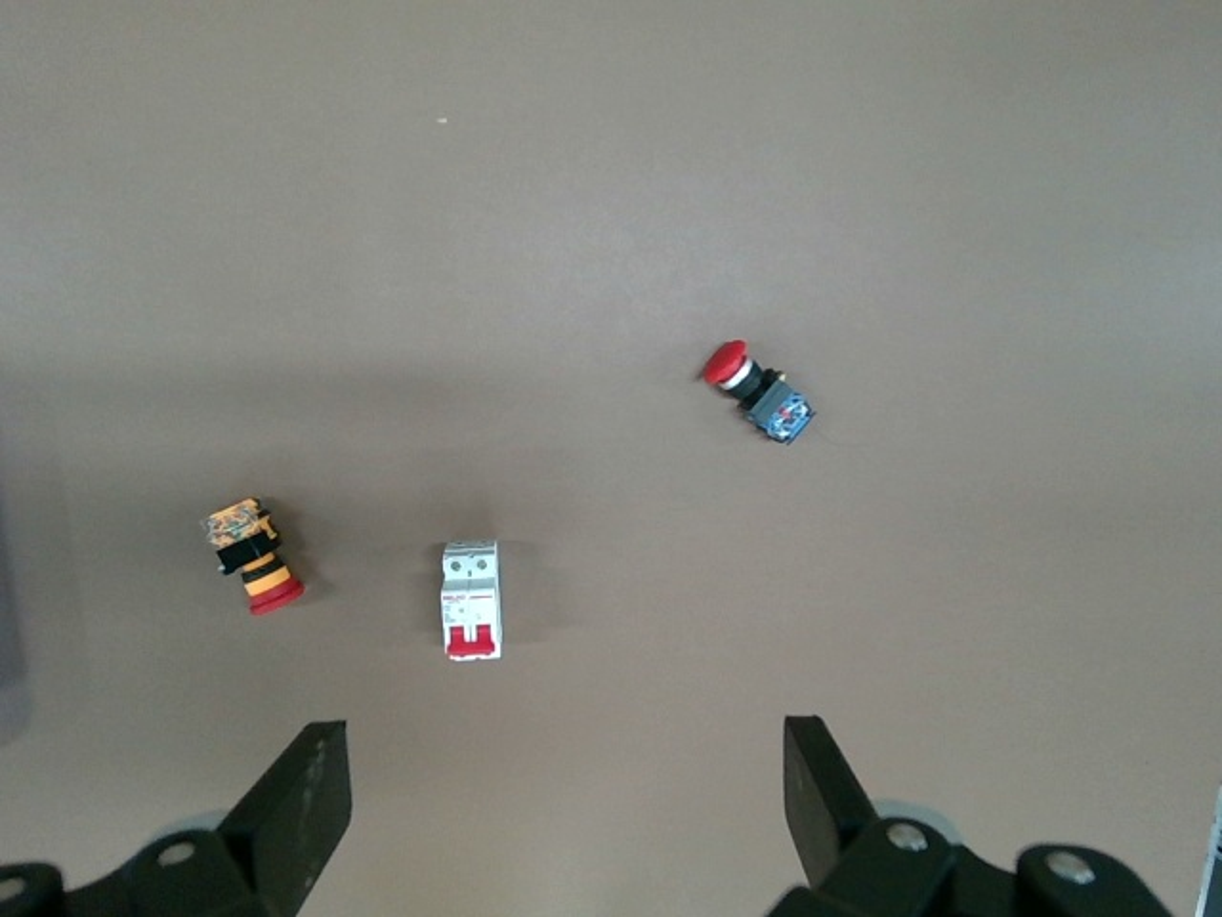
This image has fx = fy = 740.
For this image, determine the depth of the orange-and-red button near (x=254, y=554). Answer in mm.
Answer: about 497 millimetres
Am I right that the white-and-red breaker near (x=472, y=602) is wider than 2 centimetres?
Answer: yes
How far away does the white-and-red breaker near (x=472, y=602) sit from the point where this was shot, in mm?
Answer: about 486 millimetres
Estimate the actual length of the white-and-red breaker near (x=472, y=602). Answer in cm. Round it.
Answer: about 8 centimetres
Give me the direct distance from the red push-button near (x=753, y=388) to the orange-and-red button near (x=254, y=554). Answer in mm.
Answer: about 359 millimetres
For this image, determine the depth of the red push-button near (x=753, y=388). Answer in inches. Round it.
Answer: about 20 inches
